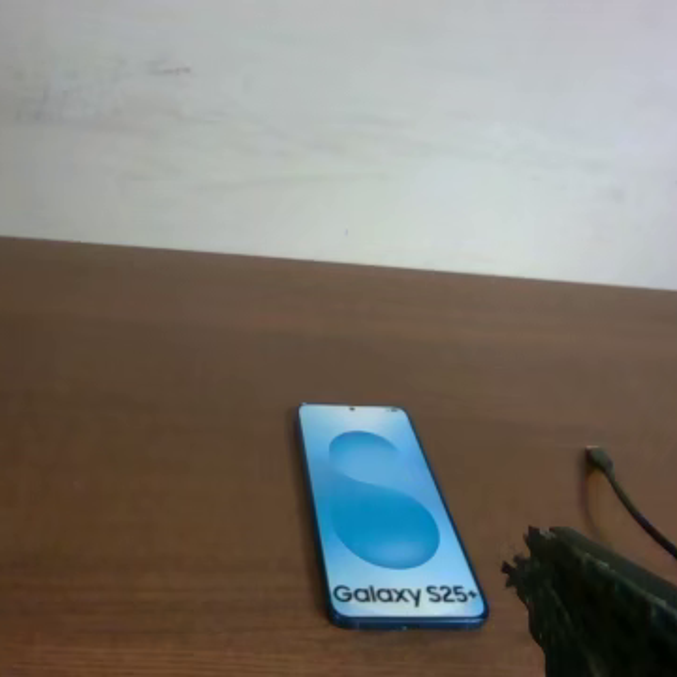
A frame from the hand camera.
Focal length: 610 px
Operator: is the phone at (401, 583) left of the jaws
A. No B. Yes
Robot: A. No
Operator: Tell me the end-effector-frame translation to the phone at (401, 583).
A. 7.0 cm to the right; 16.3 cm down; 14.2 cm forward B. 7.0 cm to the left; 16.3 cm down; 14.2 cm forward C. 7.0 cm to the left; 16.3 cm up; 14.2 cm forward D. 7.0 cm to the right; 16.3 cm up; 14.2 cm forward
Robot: A. 7.0 cm to the right; 16.3 cm down; 14.2 cm forward
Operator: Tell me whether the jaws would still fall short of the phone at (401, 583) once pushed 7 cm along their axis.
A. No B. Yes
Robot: B. Yes
